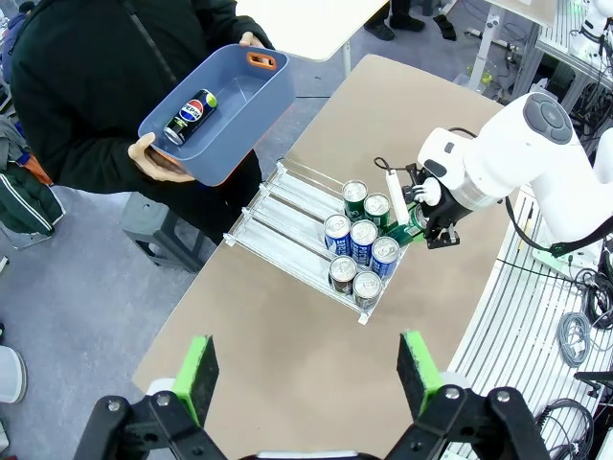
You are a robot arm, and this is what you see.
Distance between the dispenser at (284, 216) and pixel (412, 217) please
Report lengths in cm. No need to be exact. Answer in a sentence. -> The Euclidean distance from the dispenser at (284, 216) to pixel (412, 217) measures 33 cm.
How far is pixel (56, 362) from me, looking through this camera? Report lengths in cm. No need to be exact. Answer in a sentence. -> Pixel (56, 362) lies at roughly 161 cm from the camera.
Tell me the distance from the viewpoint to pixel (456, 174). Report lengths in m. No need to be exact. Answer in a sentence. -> The camera is separated from pixel (456, 174) by 0.41 m.
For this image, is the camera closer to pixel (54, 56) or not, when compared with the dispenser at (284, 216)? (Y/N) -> Y
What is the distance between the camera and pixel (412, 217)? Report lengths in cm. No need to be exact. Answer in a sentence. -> Pixel (412, 217) has a depth from the camera of 60 cm.
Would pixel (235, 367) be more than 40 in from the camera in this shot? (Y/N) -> N
